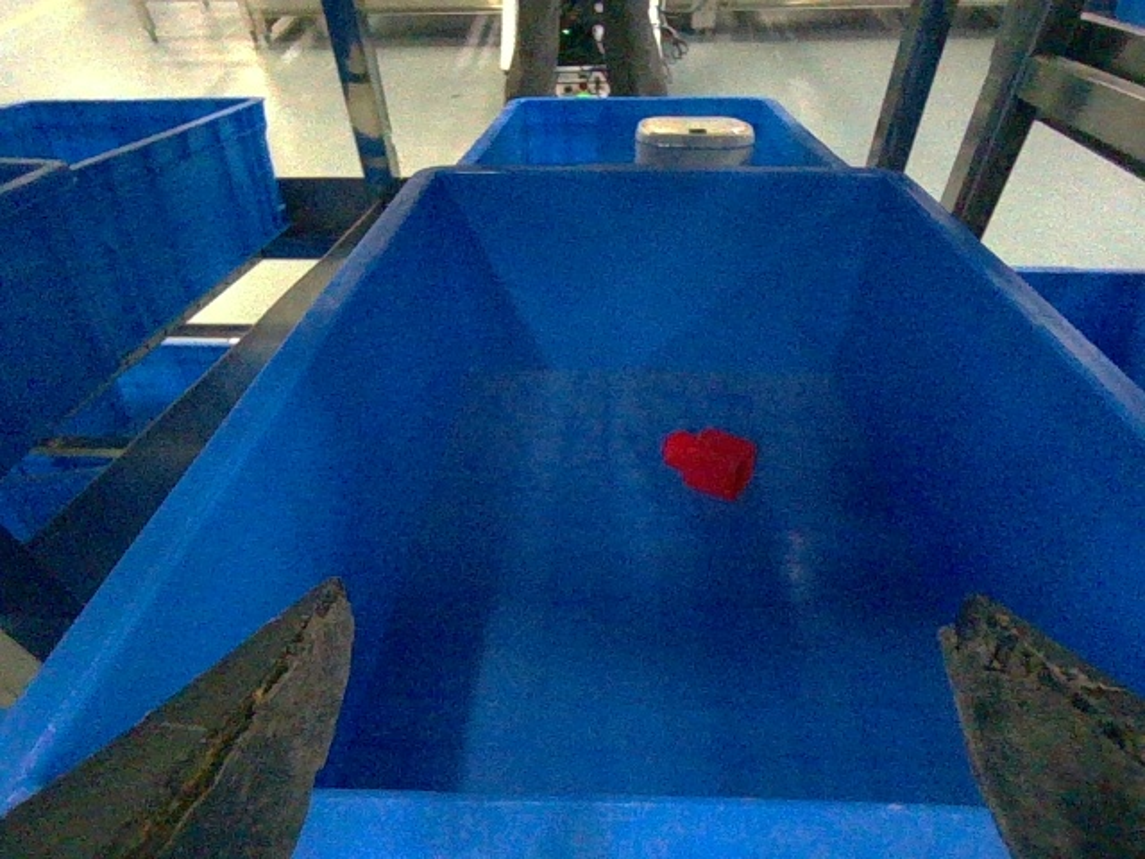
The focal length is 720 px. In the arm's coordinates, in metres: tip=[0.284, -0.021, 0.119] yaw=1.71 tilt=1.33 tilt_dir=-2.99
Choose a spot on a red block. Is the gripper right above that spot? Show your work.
Red block: at (711, 460)
Spot straight below the gripper: (636, 803)
Gap right in the image ≈ 0.063 m
Gap up in the image ≈ 0.281 m
Image right, in the arm's axes = (cos(yaw), sin(yaw)) = (cos(1.71), sin(1.71)) = (-0.139, 0.990)
Image up, in the arm's axes = (-sin(yaw), cos(yaw)) = (-0.990, -0.139)
Move = gap right * image right + gap up * image up = 0.063 * (-0.139, 0.990) + 0.281 * (-0.990, -0.139) = (-0.287, 0.023) m
Goal = tip + move = (0.284, -0.021) + (-0.287, 0.023) = (-0.003, 0.002) m
Length of the move = sqrt((-0.287)^2 + 0.023^2) = 0.288 m
Lined up (within 0.02 m)? 0.288 >= 0.02, so no
